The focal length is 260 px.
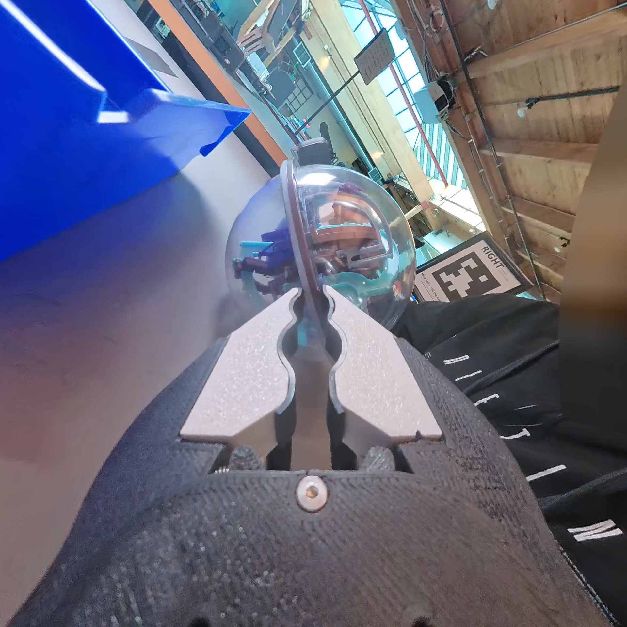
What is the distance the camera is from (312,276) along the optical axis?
0.134m

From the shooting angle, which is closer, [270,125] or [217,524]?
[217,524]

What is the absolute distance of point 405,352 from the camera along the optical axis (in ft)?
0.295

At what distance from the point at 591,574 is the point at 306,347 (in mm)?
269

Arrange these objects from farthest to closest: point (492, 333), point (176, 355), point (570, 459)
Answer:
point (492, 333)
point (570, 459)
point (176, 355)

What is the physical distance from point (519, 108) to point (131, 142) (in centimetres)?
553.4

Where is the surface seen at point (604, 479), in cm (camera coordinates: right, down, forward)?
(23.8, 13.5, 21.5)

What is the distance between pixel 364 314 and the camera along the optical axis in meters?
0.109

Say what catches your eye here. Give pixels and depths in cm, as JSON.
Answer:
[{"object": "blue bin", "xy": [85, 136], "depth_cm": 7.0}]

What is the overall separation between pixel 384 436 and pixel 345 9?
7.389 meters

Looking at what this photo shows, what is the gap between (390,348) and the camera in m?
0.091

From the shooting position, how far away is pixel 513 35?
315.8 cm

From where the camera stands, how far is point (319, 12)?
486.0 centimetres

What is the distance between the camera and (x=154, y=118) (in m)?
0.094

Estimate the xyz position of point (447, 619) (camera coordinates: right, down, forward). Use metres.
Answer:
(0.019, 0.043, 0.037)

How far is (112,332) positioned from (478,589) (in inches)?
6.42

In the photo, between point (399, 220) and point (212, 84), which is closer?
point (399, 220)

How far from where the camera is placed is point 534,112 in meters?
3.579
